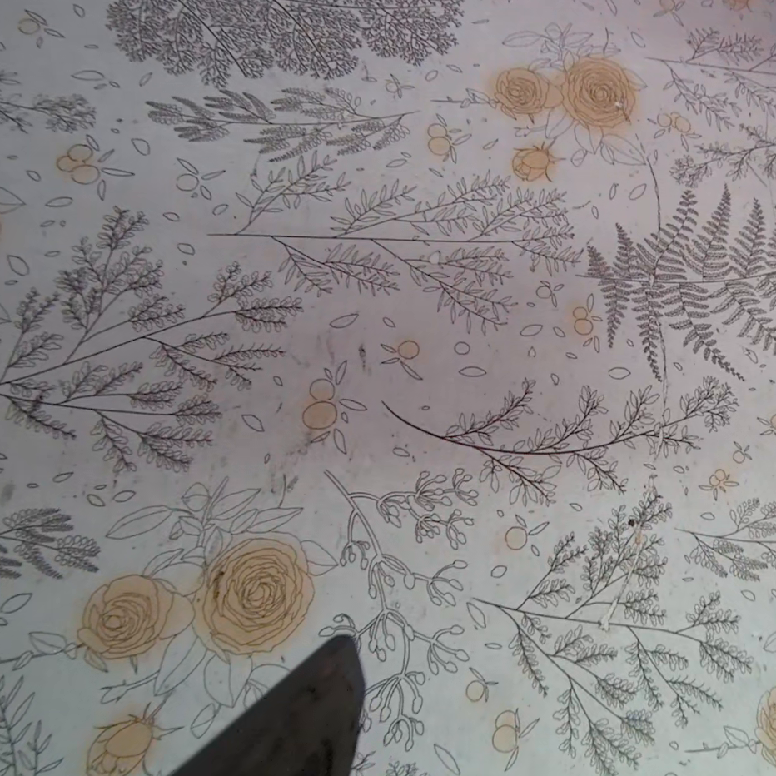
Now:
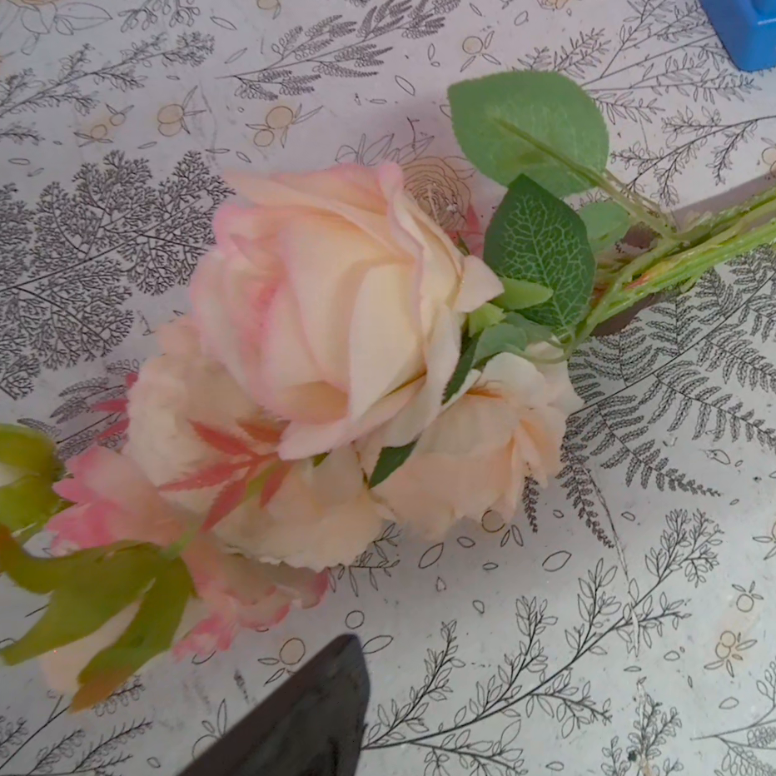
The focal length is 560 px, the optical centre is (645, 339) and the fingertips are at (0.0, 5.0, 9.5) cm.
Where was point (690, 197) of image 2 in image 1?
out of view
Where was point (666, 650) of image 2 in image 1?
[676, 464]
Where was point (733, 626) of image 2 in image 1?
[726, 468]
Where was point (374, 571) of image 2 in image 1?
[486, 322]
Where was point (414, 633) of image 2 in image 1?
[502, 375]
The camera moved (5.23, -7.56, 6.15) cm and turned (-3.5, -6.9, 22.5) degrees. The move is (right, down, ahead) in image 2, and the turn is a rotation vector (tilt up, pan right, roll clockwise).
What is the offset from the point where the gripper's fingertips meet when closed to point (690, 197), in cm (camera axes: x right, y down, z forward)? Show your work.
Same point in image 1: out of view, so can't triangulate
Estimated depth: about 23.0 cm
Right of the camera: about 1.8 cm
Down from the camera: about -5.5 cm
From the fingertips = (right, down, depth) - fingertips = (1.8, -5.5, 23.0) - (0.0, 5.0, 9.5) = (1.8, -10.5, 13.5) cm
Is that point where the fingertips would close? no
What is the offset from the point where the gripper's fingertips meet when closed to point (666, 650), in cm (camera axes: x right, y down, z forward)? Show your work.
Same point in image 1: (676, 464)
Lens distortion: small
Without the rotation = (676, 464) rotated by (3.5, 6.9, -22.5) degrees = (782, 397)
Shift in y = 397 - 650 = -253 px
Pixels from centre = 397 - 339 = 58 px
Depth = (focal length * move down - pixels from centre * move ahead) / shift = (560 * (-7.56) - 58 * 6.15) / (-253) = (-4233.6 - 356.7) / (-253) = -4590.3 / (-253) = 18.1 cm
Right of the camera: about 0.7 cm
Down from the camera: about 9.4 cm
From the fingertips = (right, down, depth) - fingertips = (0.7, 9.4, 18.1) - (0.0, 5.0, 9.5) = (0.7, 4.4, 8.6) cm
Is that point where the fingertips would close? no
